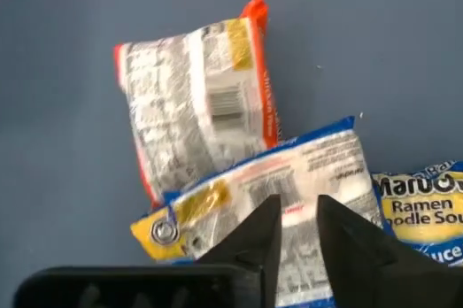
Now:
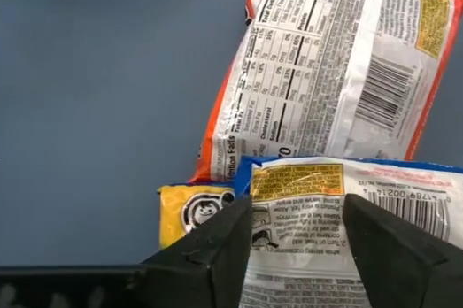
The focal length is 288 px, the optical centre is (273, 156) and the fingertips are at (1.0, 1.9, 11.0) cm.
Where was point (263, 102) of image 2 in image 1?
[160, 149]
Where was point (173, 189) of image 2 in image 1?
[138, 224]
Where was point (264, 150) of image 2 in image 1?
[177, 175]
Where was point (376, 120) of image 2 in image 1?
[231, 126]
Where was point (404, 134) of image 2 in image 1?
[254, 125]
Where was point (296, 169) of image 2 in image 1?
[197, 195]
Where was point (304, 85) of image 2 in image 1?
[176, 129]
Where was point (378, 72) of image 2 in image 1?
[216, 99]
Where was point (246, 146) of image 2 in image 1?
[166, 178]
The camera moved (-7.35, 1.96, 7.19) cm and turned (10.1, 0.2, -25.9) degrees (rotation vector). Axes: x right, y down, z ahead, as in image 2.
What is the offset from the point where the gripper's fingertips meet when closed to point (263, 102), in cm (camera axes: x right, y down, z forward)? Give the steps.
In image 1: (160, 149)
Lens distortion: small
Without the rotation = (160, 149) rotated by (-10.1, -0.2, 25.9) degrees = (162, 149)
Parallax in x = 162 − 263 = -101 px
Pixels from centre = 162 − 273 = -111 px
Depth = (focal length × move right − pixels from centre × move ahead) / parallax = (288 × (-7.35) − (-111) × 7.19) / (-101) = (-2116.8 − (-798.09)) / (-101) = -1318.71 / (-101) = 13.1 cm
Right of the camera = (x − centre x) × depth / focal length = (263 − 273) × 13.1 / 288 = -0.5 cm
Down from the camera = (y − centre y) × depth / focal length = (102 − 156) × 13.1 / 288 = -2.5 cm
Offset = (right, down, depth) − fingertips = (-0.5, -2.5, 13.1) − (1.0, 1.9, 11.0) = (-1.5, -4.4, 2.1) cm
Between the fingers? no
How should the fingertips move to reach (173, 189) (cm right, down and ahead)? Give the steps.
In image 1: (138, 224)
Lens distortion: small
Without the rotation = (138, 224) rotated by (-10.1, -0.2, 25.9) degrees = (103, 208)
Parallax in x = 103 − 173 = -70 px
Pixels from centre = 103 − 273 = -170 px
Depth = (focal length × move right − pixels from centre × move ahead) / parallax = (288 × (-7.35) − (-170) × 7.19) / (-70) = (-2116.8 − (-1222.3)) / (-70) = -894.5 / (-70) = 12.8 cm
Right of the camera = (x − centre x) × depth / focal length = (173 − 273) × 12.8 / 288 = -4.4 cm
Down from the camera = (y − centre y) × depth / focal length = (189 − 156) × 12.8 / 288 = 1.5 cm
Offset = (right, down, depth) − fingertips = (-4.4, 1.5, 12.8) − (1.0, 1.9, 11.0) = (-5.4, -0.4, 1.8) cm
Between the fingers? no
